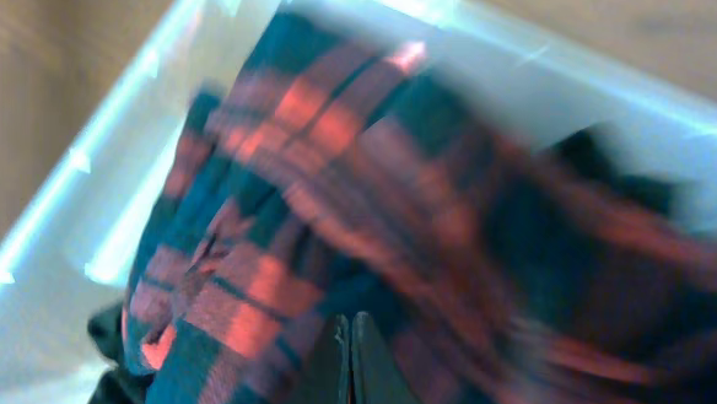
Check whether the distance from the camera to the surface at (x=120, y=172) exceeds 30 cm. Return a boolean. false
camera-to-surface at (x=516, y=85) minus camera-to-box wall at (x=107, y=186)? It's 2.7 cm deeper.
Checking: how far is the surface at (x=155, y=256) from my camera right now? 15.0 cm from the camera.
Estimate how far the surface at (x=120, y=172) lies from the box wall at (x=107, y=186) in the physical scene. approx 0.8 cm
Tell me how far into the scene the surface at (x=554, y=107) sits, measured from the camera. Around 19.5 cm.
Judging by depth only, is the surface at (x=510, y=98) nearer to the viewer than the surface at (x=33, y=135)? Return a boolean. true
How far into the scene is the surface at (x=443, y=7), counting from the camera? The camera is 18.0 cm from the surface at (x=443, y=7).
